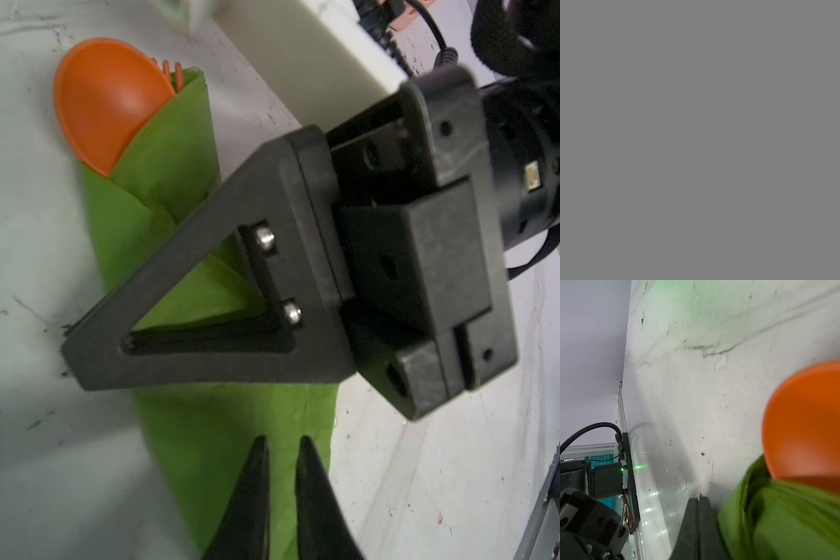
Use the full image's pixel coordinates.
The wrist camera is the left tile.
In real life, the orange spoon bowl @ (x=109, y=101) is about 1.5 inches long.
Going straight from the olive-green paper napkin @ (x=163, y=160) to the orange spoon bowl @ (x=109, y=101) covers 1.0 inches.
